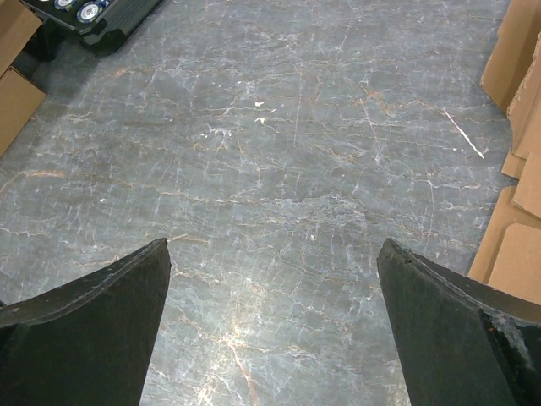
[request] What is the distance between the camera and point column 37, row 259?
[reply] 17.7 inches
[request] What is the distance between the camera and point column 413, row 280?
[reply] 4.3 inches
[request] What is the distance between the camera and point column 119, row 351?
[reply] 4.0 inches
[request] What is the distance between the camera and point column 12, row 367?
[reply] 2.4 inches
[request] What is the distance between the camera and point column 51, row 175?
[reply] 19.4 inches
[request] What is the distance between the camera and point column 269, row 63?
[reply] 18.4 inches
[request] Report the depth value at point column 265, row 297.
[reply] 14.2 inches
